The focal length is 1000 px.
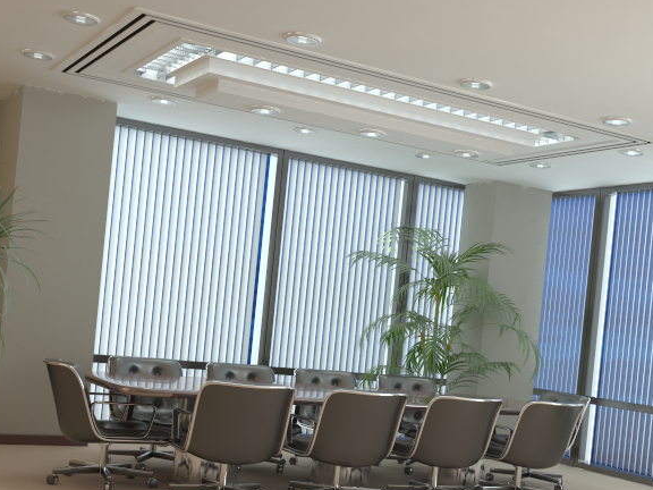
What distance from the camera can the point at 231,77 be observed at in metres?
7.23

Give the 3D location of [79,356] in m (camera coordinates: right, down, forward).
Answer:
(-2.16, 0.99, 8.87)

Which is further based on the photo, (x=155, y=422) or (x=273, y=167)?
(x=273, y=167)

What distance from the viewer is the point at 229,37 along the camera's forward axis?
654cm

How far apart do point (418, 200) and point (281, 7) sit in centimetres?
581

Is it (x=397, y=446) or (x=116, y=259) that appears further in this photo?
(x=116, y=259)

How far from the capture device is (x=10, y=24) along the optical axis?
6.88 metres

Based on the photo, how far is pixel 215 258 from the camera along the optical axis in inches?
405

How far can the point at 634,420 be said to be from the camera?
1005cm

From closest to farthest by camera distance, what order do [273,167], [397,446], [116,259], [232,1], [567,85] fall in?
1. [232,1]
2. [567,85]
3. [397,446]
4. [116,259]
5. [273,167]

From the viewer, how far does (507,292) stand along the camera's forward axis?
36.3 ft

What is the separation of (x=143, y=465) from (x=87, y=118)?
10.3 ft

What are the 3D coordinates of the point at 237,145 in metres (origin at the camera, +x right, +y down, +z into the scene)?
(-0.89, -0.99, 10.32)

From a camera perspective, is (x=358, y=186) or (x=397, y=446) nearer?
(x=397, y=446)

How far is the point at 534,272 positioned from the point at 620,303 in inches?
44.8

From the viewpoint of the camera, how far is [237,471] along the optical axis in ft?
24.4

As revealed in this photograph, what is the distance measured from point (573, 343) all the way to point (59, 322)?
18.2ft

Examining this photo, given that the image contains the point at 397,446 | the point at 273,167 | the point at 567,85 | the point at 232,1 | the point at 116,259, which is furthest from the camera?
the point at 273,167

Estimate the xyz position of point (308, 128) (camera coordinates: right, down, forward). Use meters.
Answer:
(-0.15, -1.05, 9.24)

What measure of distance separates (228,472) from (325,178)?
4.36 metres

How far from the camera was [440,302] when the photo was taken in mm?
11097

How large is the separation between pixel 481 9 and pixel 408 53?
3.46ft

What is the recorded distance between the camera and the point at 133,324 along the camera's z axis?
32.4ft
